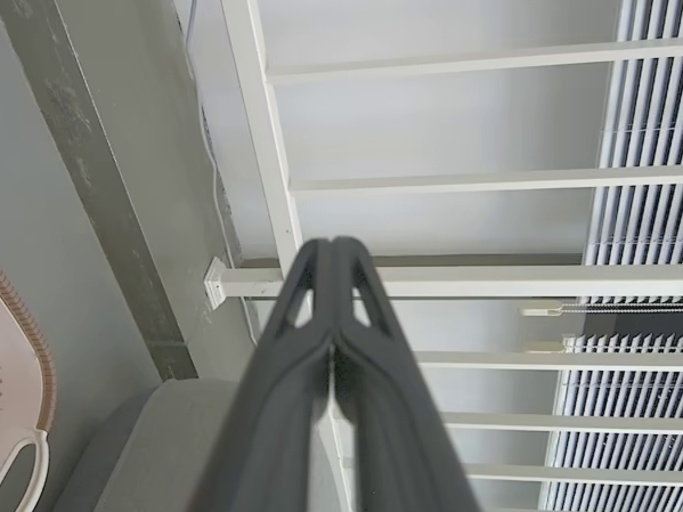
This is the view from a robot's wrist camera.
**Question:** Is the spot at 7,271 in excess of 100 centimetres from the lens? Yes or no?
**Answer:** no

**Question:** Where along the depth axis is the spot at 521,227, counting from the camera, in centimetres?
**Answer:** The spot at 521,227 sits about 115.3 centimetres away.

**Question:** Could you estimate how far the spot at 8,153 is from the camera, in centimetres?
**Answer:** The depth is 60.9 centimetres.

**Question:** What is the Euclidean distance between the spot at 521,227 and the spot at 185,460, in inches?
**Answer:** The distance is about 31.6 inches.

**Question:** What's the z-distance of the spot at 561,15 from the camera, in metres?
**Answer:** Its depth is about 0.897 metres.

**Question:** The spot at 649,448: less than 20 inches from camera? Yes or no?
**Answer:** no

